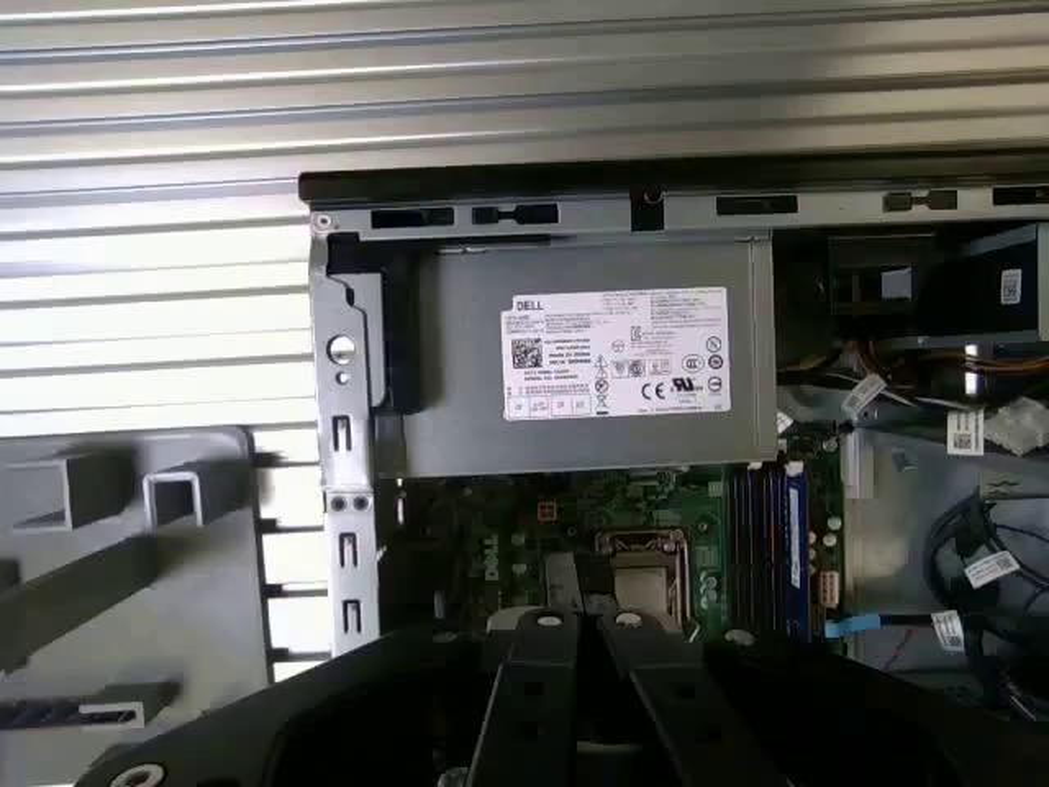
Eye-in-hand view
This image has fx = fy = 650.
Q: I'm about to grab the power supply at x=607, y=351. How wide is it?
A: about 0.077 meters
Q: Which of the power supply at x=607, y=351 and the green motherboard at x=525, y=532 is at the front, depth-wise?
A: the power supply
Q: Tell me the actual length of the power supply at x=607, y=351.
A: about 0.121 meters
